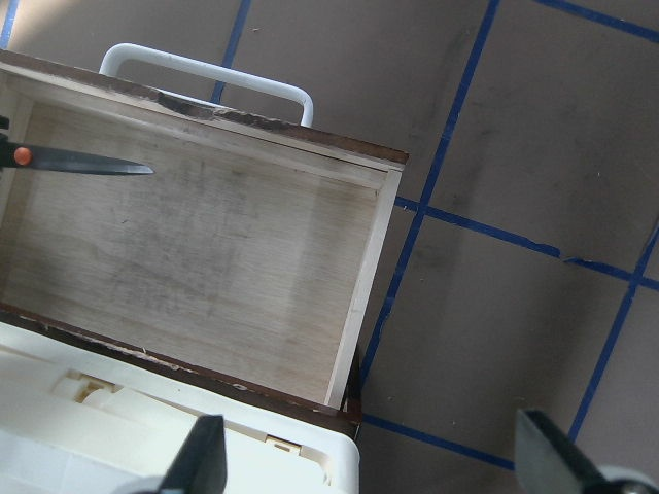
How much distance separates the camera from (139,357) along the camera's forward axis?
31.0 cm

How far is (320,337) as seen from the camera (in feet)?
1.292

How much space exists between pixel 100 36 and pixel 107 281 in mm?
279

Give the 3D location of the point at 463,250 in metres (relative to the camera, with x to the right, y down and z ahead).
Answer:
(0.139, 0.002, 0.501)

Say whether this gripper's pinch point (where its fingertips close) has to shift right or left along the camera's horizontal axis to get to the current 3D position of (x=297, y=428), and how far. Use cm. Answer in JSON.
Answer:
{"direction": "left", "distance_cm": 3.3}

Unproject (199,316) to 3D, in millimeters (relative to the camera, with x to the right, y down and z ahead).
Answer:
(-108, 55, 393)

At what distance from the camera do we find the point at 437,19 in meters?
0.481

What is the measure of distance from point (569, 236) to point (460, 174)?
0.426 feet

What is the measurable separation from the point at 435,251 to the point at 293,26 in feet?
0.900

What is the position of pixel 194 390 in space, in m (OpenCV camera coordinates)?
(-0.086, 0.089, 0.300)

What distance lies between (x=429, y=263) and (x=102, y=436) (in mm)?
351

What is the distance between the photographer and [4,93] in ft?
1.188

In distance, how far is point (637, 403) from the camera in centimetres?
50.7

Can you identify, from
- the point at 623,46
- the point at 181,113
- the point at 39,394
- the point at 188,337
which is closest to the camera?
the point at 39,394

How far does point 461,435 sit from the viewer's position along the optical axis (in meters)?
0.520

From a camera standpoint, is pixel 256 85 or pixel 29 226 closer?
pixel 256 85

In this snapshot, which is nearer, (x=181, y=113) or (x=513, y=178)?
(x=181, y=113)

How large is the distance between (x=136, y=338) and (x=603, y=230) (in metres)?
0.462

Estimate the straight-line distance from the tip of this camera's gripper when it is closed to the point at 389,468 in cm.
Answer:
41.4

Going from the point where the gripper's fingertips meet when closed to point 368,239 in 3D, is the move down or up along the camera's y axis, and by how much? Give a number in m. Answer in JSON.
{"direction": "up", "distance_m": 0.065}

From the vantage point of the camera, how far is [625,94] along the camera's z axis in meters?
0.478

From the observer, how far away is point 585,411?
20.10 inches

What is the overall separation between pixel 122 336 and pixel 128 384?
117mm

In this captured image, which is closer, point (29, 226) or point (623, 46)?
point (29, 226)

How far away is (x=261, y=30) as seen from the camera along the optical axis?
0.491 meters

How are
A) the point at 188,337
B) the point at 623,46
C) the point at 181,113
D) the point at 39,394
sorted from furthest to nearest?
1. the point at 623,46
2. the point at 188,337
3. the point at 181,113
4. the point at 39,394

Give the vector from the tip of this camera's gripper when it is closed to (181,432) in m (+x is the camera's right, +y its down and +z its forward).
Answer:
(-0.095, 0.044, 0.104)
